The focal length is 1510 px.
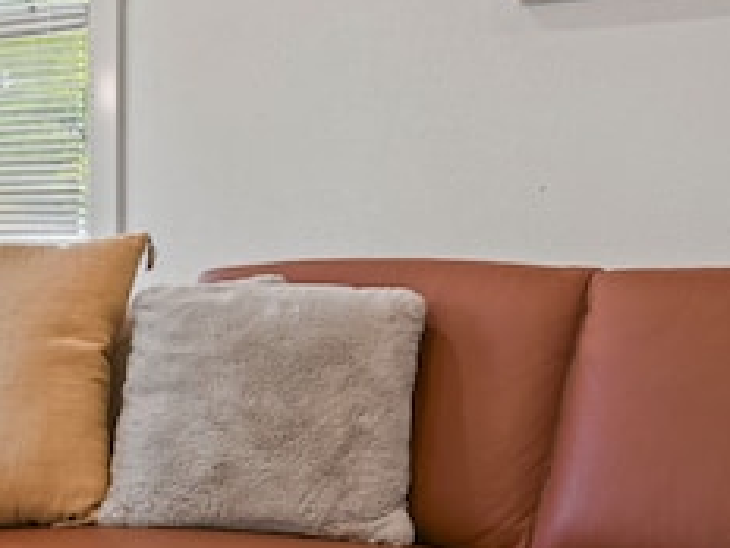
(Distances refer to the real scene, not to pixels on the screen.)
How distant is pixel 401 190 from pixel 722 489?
1.08m

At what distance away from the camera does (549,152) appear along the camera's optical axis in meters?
2.72

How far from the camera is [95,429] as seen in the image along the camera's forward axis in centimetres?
251

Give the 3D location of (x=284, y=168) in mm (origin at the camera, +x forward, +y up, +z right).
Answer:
(3119, 217, -164)

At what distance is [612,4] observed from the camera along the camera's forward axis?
8.64 feet

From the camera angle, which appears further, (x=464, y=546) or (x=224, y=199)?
(x=224, y=199)

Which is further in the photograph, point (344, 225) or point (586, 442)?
point (344, 225)

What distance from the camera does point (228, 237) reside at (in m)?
3.21

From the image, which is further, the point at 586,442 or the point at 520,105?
the point at 520,105

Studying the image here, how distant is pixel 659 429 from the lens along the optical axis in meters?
2.14

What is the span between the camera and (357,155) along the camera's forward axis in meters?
3.00

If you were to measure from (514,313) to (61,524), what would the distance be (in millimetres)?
795

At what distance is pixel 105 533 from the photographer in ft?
7.63

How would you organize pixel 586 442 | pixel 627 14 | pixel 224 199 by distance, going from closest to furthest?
1. pixel 586 442
2. pixel 627 14
3. pixel 224 199

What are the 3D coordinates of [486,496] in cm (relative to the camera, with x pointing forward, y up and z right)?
(230, -34, 19)

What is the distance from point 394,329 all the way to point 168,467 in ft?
1.36

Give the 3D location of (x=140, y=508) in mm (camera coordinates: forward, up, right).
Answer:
(2390, -366, -350)

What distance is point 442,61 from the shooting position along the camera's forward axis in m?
2.87

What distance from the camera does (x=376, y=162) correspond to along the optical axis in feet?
9.73

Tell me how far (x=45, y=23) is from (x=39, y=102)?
187 mm

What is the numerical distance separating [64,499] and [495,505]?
695 mm

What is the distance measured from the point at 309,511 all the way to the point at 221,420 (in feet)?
0.66

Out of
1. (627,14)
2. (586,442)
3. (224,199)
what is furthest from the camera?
(224,199)
